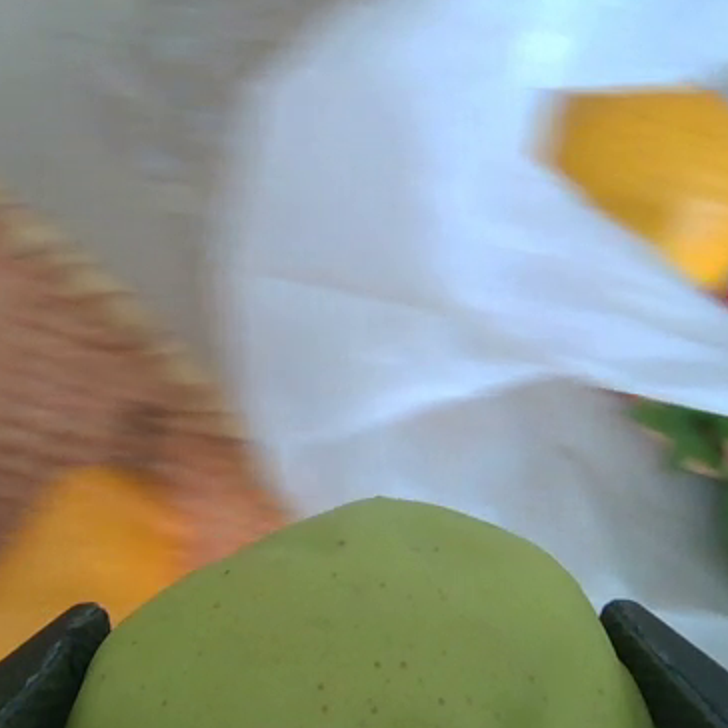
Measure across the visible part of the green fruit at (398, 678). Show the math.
True size ≈ 5.7 cm
Edge pixels: (86, 678), (628, 678)
Size in pixels = 628 − 86 = 542 px
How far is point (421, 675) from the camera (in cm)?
7.3
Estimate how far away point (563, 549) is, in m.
0.261
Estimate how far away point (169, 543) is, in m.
0.202
